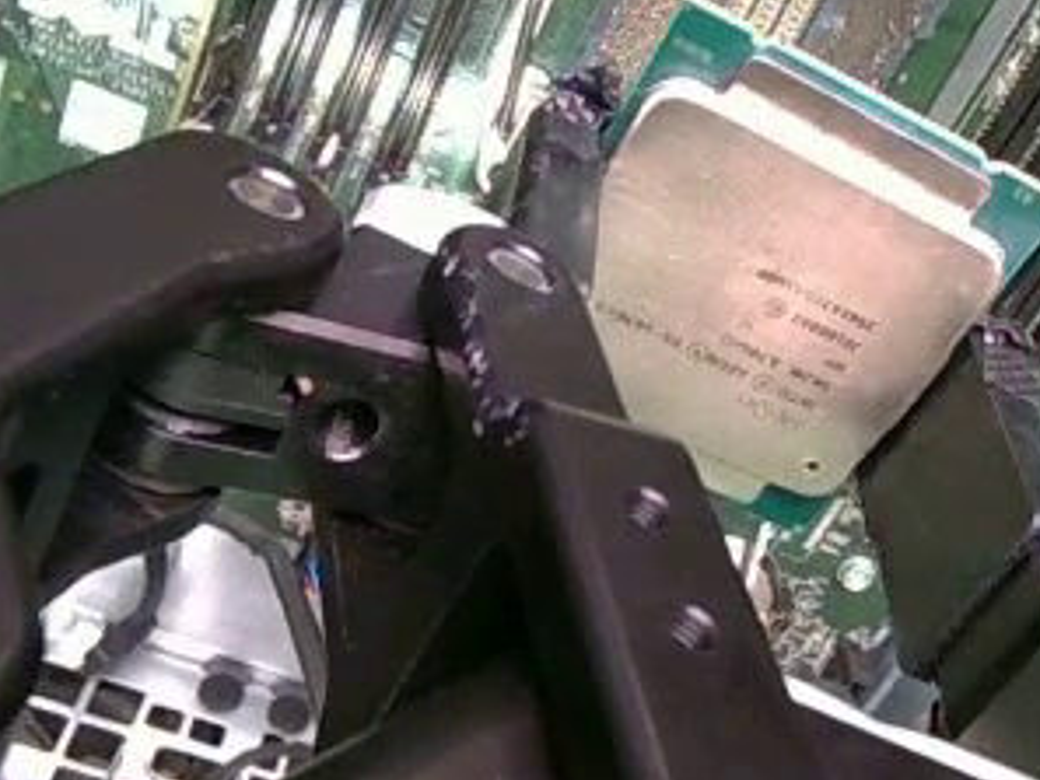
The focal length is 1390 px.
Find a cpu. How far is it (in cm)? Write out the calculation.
Pixel: (817, 236)
Edge pixels: (604, 176), (936, 371)
Size in pixels = sqrt((936 - 604)^2 + (371 - 176)^2) = 385 px
Real size ≈ 4.2 cm
Distance from the camera = focal length * real size / size in pixels = 1390 * 4.2 / 385 = 15.2 cm
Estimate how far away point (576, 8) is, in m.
0.228
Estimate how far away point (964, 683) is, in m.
0.127
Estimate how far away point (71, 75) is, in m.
0.235
